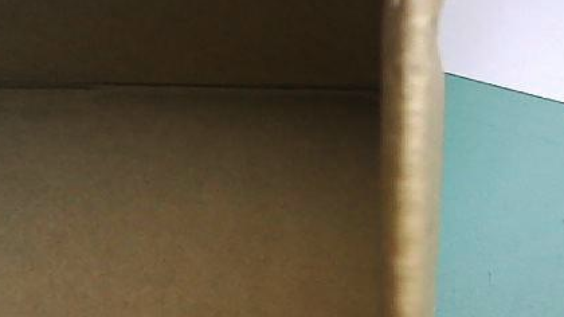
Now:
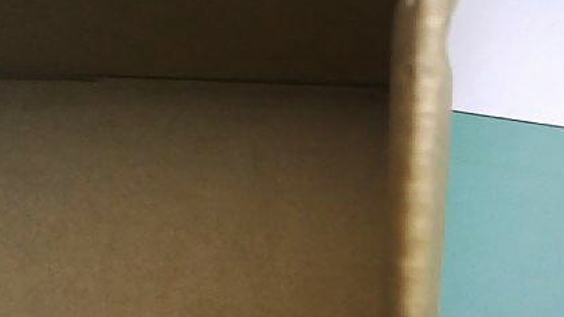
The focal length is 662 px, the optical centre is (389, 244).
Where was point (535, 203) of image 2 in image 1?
[446, 139]
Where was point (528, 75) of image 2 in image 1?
[457, 37]
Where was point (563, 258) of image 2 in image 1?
[460, 183]
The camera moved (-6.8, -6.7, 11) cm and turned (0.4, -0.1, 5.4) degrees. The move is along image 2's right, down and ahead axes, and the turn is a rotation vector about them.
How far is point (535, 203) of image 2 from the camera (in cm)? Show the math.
Same point in image 1: (446, 139)
Lens distortion: small
With the camera's turn undone = (446, 139) rotated by (-0.4, 0.1, -5.4) degrees = (437, 139)
Shift in x = 437 − 535 = -98 px
Pixels from centre = 437 − 389 = 48 px
Depth = (focal length × move right − pixels from centre × move ahead) ÷ shift = (662 × (-6.8) − 48 × 11) ÷ (-98) = (-4501.6 − 528) ÷ (-98) = -5029.6 ÷ (-98) = 51.3 cm
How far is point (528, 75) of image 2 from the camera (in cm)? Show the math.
Same point in image 1: (457, 37)
Lens distortion: small
With the camera's turn undone = (457, 37) rotated by (-0.4, 0.1, -5.4) degrees = (438, 37)
Shift in x = 438 − 528 = -90 px
Pixels from centre = 438 − 389 = 49 px
Depth = (focal length × move right − pixels from centre × move ahead) ÷ shift = (662 × (-6.8) − 49 × 11) ÷ (-90) = (-4501.6 − 539) ÷ (-90) = -5040.6 ÷ (-90) = 56.0 cm
